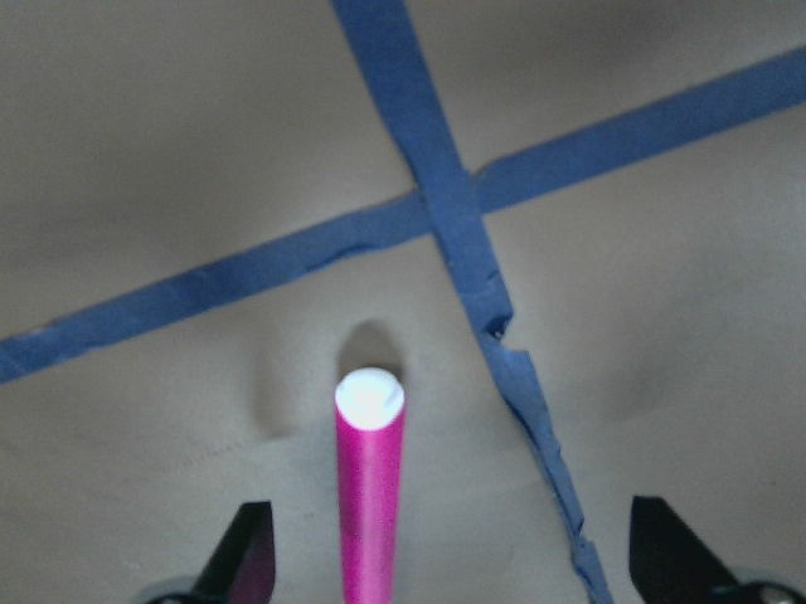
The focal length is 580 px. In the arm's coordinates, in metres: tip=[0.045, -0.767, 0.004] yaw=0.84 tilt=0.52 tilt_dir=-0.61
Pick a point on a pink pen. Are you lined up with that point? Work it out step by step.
Pink pen: at (368, 485)
Going straight down, the gripper lands at: (446, 497)
Gap right in the image ≈ -0.022 m
Gap up in the image ≈ 0.026 m
Image right, in the arm's axes = (cos(yaw), sin(yaw)) = (cos(0.84), sin(0.84)) = (0.667, 0.745)
Image up, in the arm's axes = (-sin(yaw), cos(yaw)) = (-0.745, 0.667)
Move = gap right × image right + gap up × image up = -0.022 × (0.667, 0.745) + 0.026 × (-0.745, 0.667) = (-0.034, 0.001) m
Goal = tip + move = (0.045, -0.767) + (-0.034, 0.001) = (0.011, -0.766) m
Distance to move = √((-0.034)² + 0.001²) = 0.034 m
Lined up (within 0.02 m)? 0.034 ≥ 0.02, so no
